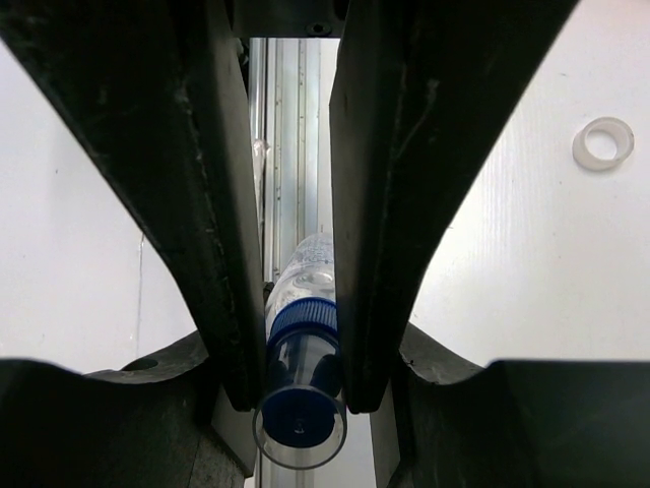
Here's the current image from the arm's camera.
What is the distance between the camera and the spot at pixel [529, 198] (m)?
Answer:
0.423 m.
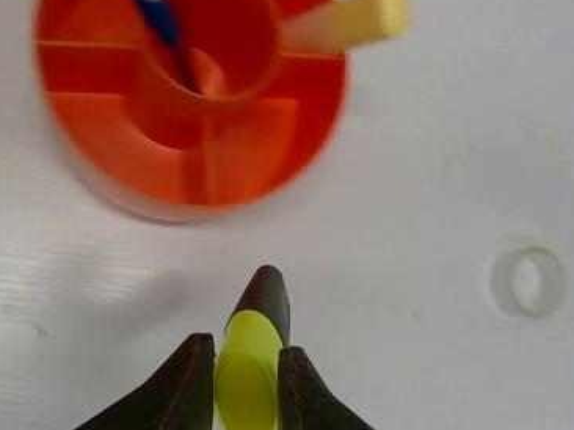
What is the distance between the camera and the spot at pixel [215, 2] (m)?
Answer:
0.293 m.
